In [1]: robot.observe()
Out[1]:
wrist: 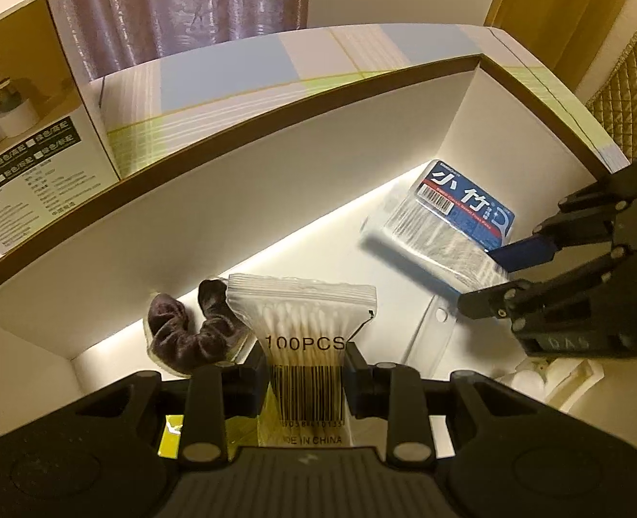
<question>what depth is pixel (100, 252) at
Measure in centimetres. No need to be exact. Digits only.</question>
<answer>14</answer>
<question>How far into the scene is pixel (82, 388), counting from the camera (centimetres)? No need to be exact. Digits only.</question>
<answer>19</answer>
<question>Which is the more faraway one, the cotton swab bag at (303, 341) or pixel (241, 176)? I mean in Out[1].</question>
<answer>pixel (241, 176)</answer>
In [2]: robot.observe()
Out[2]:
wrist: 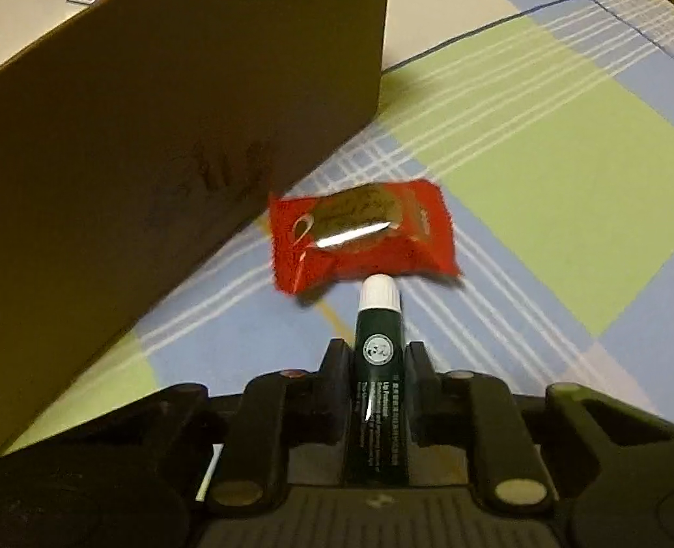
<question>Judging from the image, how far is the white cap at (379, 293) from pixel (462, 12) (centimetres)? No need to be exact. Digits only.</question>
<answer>21</answer>
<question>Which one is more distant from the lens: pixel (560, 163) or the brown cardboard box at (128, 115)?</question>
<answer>pixel (560, 163)</answer>
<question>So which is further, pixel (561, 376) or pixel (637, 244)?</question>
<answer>pixel (637, 244)</answer>
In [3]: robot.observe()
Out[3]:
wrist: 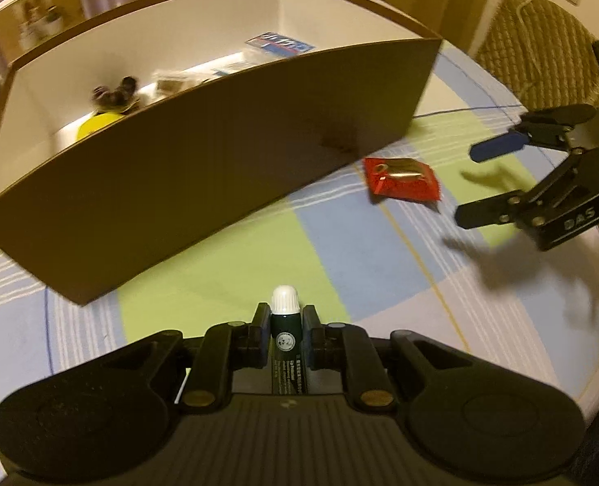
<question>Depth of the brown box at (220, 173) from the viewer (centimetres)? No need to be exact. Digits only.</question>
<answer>17</answer>
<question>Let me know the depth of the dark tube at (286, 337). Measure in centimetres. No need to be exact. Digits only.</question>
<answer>14</answer>
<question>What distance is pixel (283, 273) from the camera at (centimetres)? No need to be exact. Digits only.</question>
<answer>21</answer>
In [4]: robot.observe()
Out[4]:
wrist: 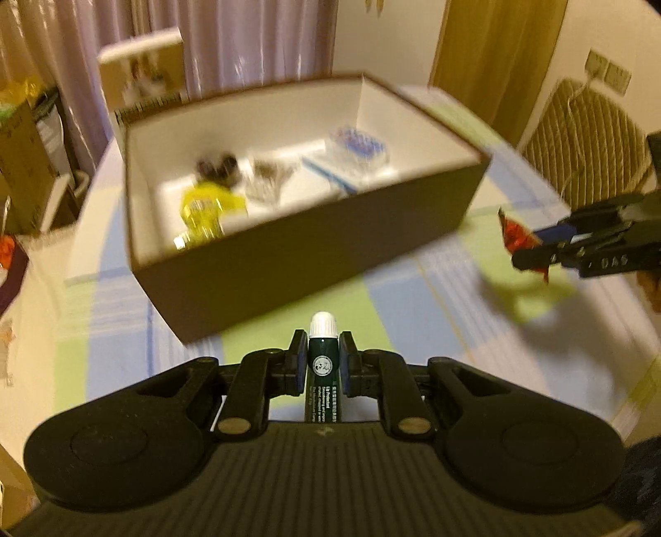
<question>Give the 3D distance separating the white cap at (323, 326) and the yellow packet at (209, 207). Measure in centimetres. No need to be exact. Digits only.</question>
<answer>24</answer>
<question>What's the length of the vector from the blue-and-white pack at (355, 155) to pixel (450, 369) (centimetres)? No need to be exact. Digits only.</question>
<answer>36</answer>
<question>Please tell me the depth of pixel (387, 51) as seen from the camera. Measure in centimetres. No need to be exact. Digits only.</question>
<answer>83</answer>
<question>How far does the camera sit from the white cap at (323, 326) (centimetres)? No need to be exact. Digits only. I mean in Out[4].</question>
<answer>15</answer>
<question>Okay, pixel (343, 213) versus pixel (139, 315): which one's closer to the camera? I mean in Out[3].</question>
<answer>pixel (139, 315)</answer>
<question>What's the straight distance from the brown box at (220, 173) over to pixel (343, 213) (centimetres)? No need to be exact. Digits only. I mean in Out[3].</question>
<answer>10</answer>
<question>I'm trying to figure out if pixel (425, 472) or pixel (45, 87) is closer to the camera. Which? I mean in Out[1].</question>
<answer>pixel (425, 472)</answer>
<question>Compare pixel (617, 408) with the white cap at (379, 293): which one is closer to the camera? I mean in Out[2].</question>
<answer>pixel (617, 408)</answer>
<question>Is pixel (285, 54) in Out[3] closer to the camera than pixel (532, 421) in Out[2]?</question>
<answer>no</answer>
